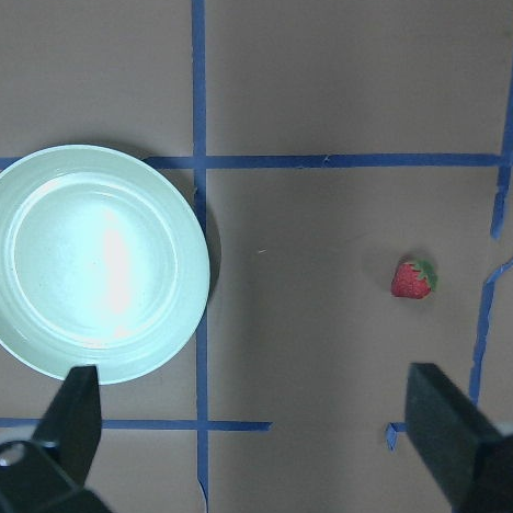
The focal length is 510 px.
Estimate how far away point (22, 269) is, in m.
0.426
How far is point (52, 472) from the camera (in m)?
0.095
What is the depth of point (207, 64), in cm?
38.8
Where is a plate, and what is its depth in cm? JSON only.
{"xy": [88, 255], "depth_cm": 42.3}
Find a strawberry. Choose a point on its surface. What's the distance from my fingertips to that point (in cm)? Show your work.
Where the fingertips would meet: pixel (251, 378), depth: about 15.9 cm
Strawberry: pixel (414, 282), depth: about 39.3 cm
Forward = object depth - fingertip depth = 39.3 - 15.9 = 23.4 cm
Right of the fingertips: about 14.2 cm
Down from the fingertips: about -1.7 cm
Distance = sqrt(forward^2 + right^2 + down^2) = sqrt(23.4^2 + 14.2^2 + (-1.7)^2) = 27.4 cm
